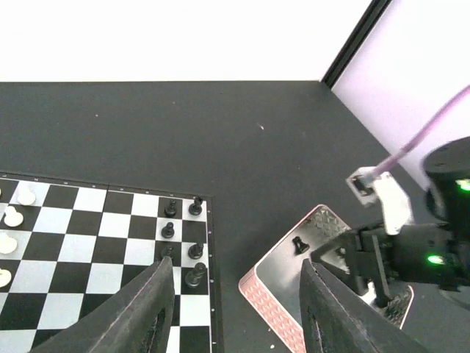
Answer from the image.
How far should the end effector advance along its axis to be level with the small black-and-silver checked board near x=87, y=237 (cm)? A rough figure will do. 18 centimeters
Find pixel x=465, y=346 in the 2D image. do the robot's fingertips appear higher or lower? Higher
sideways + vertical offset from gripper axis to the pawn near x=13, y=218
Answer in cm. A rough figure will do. Left 24 centimeters, then down 10 centimeters
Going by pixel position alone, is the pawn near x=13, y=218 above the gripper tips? Yes
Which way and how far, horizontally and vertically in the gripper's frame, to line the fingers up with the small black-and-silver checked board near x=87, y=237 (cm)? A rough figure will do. Left 17 centimeters, then down 12 centimeters
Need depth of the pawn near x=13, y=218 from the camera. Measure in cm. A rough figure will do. 30 centimeters
